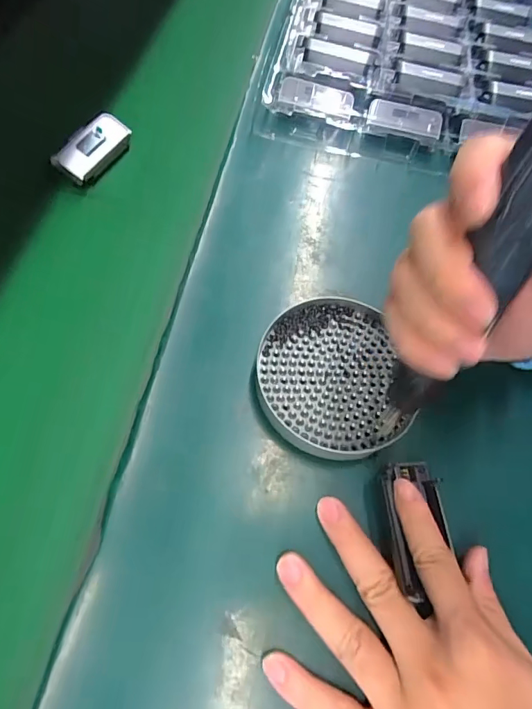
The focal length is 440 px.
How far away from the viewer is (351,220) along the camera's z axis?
390 mm

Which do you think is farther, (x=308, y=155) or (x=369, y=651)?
(x=308, y=155)

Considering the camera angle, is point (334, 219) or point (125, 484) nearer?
point (125, 484)

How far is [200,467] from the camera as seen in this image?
0.297 m

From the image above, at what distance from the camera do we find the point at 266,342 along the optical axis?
313 millimetres

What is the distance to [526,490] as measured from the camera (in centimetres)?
32.8

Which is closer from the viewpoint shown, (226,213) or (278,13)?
(226,213)

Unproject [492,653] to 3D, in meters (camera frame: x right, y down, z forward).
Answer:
(0.105, 0.136, 0.211)

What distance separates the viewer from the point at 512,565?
30.1 centimetres

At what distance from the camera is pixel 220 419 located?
1.011 feet

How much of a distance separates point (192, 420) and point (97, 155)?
0.259m

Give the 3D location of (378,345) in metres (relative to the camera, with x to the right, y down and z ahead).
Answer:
(0.083, -0.009, 0.323)

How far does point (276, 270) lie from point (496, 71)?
33.4 centimetres

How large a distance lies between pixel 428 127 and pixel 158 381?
1.194ft

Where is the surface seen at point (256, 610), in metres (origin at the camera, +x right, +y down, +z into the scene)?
(-0.005, 0.141, 0.255)

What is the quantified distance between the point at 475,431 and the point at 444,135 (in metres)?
0.289

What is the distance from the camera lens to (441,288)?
19.3cm

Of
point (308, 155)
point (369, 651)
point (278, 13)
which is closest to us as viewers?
point (369, 651)

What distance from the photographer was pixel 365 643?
23.5 cm

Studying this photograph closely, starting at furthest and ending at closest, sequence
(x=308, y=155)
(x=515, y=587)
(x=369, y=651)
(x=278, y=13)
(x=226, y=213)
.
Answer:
(x=278, y=13), (x=308, y=155), (x=226, y=213), (x=515, y=587), (x=369, y=651)

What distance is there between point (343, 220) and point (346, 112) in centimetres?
12.5

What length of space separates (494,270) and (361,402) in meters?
0.133

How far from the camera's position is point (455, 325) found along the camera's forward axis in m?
0.195
